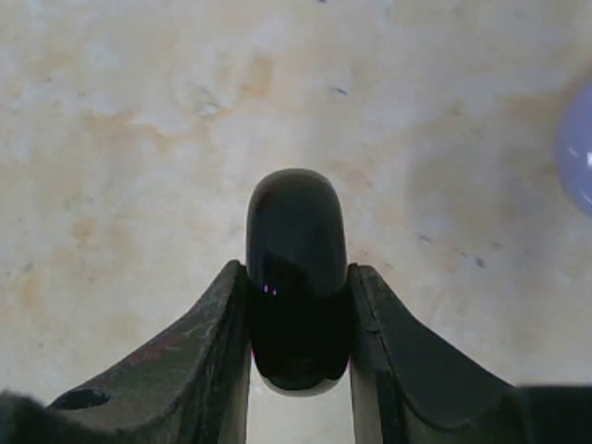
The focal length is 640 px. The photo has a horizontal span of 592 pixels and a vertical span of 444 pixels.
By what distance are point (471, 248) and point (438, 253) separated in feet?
0.037

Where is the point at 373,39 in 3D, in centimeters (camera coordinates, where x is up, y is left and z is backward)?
(6.4, -2.7, -21.8)

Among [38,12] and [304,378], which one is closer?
[304,378]

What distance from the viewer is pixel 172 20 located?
25.8 cm

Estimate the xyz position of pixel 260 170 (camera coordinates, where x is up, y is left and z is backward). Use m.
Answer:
(0.020, 0.014, -0.245)

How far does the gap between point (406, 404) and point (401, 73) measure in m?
0.161

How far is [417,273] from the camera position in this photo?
0.219 meters

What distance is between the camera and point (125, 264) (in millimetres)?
281

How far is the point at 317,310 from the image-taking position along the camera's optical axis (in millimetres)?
123

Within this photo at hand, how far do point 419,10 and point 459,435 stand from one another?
18.9 centimetres

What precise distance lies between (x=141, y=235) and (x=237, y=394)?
0.180 m

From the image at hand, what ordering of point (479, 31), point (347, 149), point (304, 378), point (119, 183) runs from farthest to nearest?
point (119, 183), point (347, 149), point (479, 31), point (304, 378)

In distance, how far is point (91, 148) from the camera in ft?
0.934

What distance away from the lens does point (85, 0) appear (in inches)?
10.99

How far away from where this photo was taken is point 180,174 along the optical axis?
0.862ft

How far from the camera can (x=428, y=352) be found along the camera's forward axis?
0.300ft

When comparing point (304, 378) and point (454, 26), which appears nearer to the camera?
point (304, 378)

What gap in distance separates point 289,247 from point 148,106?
0.166 metres

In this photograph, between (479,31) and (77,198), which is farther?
(77,198)

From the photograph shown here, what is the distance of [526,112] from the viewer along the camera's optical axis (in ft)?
0.646

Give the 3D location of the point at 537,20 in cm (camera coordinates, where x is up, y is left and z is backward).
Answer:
(6.3, -7.6, -19.2)

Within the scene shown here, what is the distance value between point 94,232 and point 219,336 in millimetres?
203

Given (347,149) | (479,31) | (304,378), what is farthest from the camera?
(347,149)
